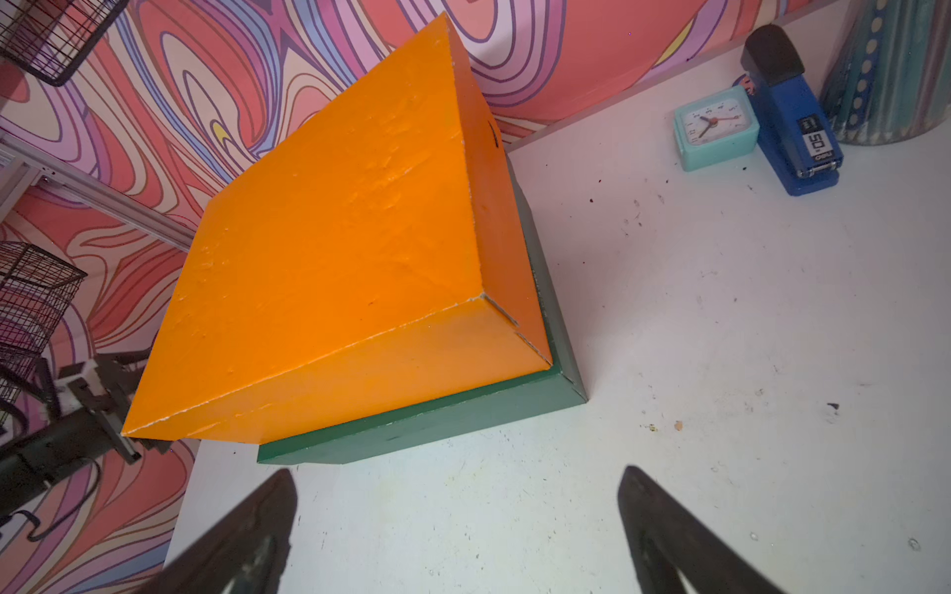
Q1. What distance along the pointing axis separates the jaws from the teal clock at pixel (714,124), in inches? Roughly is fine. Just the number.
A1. 13

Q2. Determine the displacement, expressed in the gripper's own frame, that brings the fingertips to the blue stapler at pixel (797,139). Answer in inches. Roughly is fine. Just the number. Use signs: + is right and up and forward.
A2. [12, 3, 10]

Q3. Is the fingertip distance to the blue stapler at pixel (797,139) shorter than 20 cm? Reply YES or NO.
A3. NO

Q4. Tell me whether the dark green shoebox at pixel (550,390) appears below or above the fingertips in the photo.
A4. above

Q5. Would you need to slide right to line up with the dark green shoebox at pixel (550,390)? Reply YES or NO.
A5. YES

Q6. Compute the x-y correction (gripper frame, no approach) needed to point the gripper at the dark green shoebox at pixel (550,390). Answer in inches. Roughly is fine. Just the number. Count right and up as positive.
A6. [3, -4]

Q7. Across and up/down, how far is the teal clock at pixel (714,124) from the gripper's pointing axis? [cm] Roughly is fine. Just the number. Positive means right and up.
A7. [26, 8]

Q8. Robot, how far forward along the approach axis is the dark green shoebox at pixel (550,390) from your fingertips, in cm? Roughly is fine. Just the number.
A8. 14

